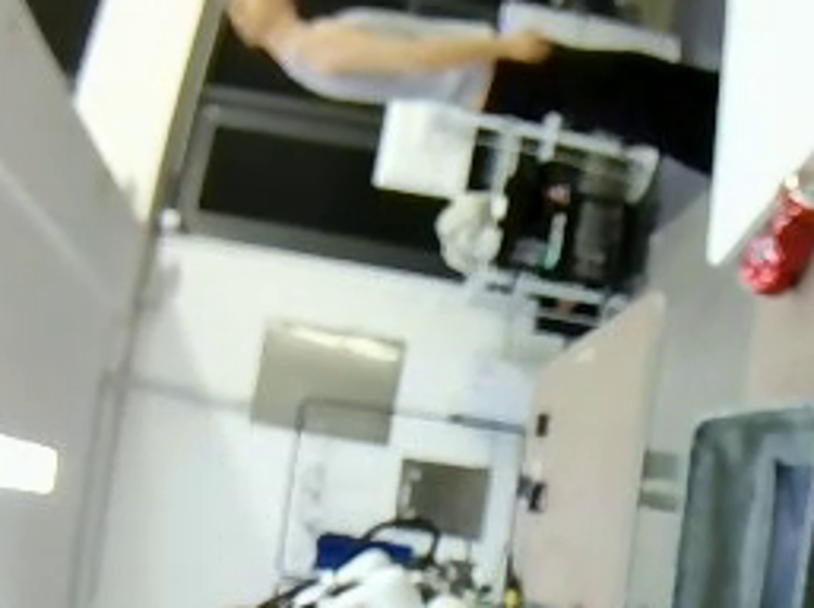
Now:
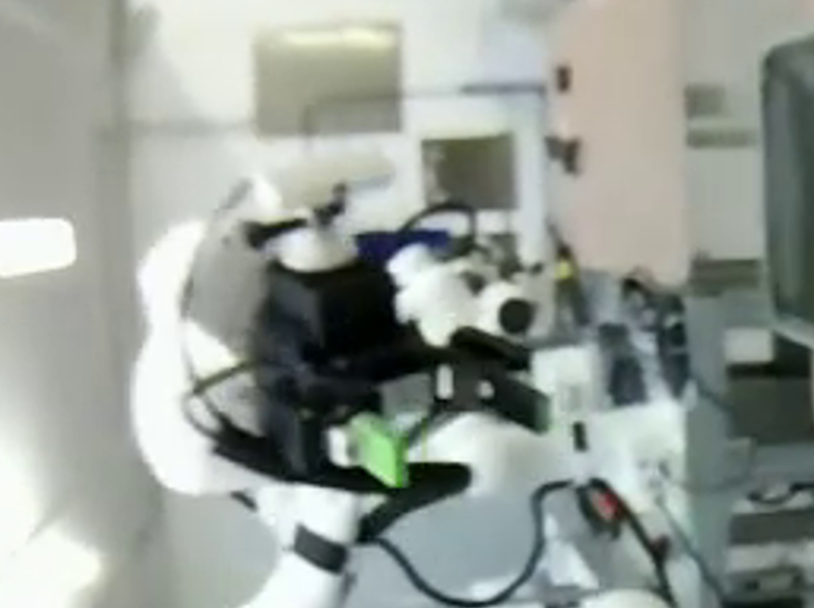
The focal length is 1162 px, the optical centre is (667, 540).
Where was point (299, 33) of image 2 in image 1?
[309, 330]
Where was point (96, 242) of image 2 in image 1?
[80, 482]
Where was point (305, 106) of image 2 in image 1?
[301, 401]
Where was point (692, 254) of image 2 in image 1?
[626, 601]
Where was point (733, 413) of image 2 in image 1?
out of view
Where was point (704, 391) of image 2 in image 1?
out of view
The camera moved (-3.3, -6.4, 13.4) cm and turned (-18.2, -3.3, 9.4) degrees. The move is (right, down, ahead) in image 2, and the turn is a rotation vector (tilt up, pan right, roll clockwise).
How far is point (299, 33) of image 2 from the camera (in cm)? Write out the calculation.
Match in image 1: (309, 330)
Lens distortion: too large to triangulate
Estimated depth ≈ 538.3 cm
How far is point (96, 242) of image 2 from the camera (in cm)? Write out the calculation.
Match in image 1: (80, 482)
Lens distortion: too large to triangulate
Estimated depth ≈ 476.9 cm
